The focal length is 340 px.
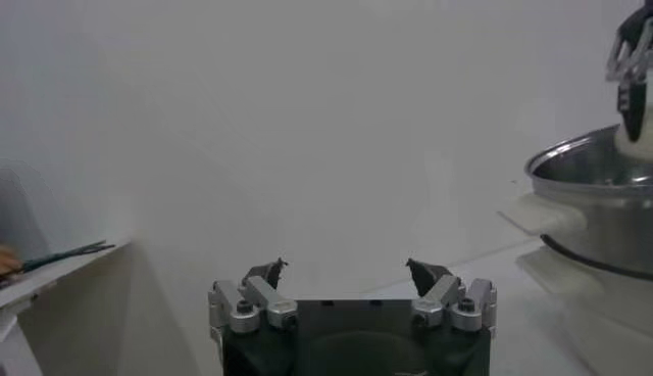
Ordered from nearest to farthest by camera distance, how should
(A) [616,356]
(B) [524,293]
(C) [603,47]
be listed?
(A) [616,356], (B) [524,293], (C) [603,47]

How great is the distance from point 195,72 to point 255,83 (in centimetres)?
11.5

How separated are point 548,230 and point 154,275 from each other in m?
0.720

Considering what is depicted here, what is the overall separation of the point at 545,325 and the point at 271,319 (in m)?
0.459

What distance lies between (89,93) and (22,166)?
0.692 feet

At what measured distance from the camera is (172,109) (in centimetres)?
64.0

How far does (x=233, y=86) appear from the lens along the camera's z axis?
0.629 metres

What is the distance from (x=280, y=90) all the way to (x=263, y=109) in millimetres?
48

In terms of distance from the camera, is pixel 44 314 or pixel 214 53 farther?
pixel 44 314

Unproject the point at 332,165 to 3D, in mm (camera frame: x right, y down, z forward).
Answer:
(8, -48, 658)

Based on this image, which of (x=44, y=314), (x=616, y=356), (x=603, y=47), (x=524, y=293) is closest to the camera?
(x=616, y=356)

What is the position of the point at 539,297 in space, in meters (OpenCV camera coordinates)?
(0.323, 0.165, 0.508)

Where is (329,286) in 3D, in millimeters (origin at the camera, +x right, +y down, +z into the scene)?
(2, 206, 715)

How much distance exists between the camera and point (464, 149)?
648 millimetres

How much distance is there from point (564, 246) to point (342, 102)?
0.432m

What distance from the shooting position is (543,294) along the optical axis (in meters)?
0.512

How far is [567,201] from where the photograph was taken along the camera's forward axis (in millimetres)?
301

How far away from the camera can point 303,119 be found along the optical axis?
64.0 cm

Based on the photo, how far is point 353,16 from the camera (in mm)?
601

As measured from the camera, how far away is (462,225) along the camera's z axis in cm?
68.0

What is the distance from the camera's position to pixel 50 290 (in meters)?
0.726

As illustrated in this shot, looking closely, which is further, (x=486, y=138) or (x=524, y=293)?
(x=486, y=138)
